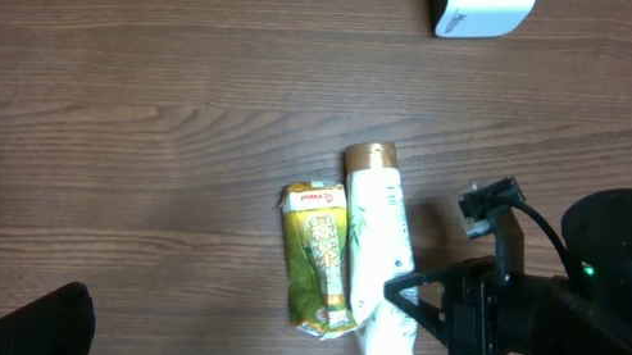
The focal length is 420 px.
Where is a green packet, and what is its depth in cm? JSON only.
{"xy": [316, 214], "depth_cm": 37.0}
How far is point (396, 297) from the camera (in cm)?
36.2
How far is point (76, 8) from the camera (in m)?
0.425
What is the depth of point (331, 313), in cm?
34.7
